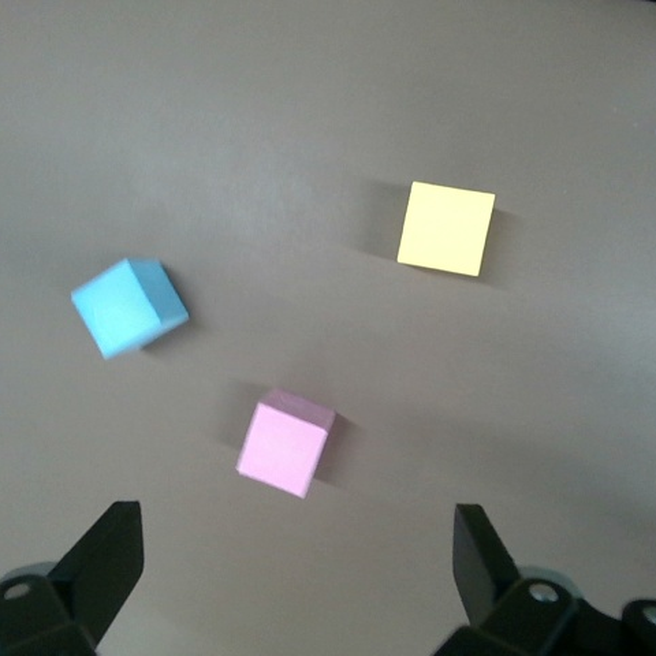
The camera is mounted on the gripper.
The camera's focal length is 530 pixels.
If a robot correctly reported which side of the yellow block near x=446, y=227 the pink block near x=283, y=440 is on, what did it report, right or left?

left

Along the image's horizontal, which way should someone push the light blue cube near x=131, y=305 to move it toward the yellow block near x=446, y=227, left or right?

right

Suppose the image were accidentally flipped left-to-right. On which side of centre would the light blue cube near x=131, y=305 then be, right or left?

right

